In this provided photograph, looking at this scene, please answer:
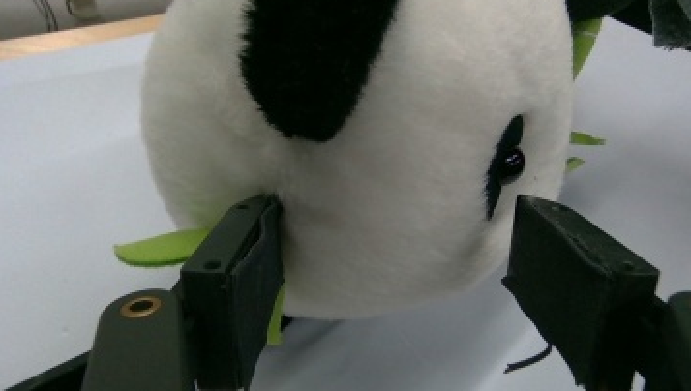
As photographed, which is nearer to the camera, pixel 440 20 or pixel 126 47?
pixel 440 20

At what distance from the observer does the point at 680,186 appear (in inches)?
10.10

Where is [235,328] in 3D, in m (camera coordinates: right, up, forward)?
(-0.018, -0.022, 0.070)

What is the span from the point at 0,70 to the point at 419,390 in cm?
27.9

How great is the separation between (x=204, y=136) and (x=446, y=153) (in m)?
0.066

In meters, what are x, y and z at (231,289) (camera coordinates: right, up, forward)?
(-0.019, -0.015, 0.069)

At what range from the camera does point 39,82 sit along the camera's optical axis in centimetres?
24.2

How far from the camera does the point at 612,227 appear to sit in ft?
0.729

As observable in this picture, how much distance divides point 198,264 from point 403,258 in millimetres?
63

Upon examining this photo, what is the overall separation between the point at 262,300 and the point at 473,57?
2.87 inches

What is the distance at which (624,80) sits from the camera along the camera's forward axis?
13.91 inches

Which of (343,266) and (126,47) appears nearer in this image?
(343,266)

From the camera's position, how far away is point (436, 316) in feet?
0.559

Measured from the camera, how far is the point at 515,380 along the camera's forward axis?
15.5cm

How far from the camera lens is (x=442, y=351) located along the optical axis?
0.525 ft

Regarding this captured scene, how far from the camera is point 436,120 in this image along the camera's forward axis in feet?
0.337

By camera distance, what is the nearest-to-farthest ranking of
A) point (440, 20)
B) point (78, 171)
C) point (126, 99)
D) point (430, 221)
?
point (440, 20), point (430, 221), point (78, 171), point (126, 99)

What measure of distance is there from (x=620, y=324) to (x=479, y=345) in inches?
4.21

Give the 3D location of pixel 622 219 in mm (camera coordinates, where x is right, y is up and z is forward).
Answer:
(155, -14, 228)

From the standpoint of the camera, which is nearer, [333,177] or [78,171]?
[333,177]

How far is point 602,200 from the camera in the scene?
23.8cm

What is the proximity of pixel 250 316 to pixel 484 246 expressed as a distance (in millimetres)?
77

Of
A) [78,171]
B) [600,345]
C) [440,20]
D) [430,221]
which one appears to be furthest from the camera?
[78,171]
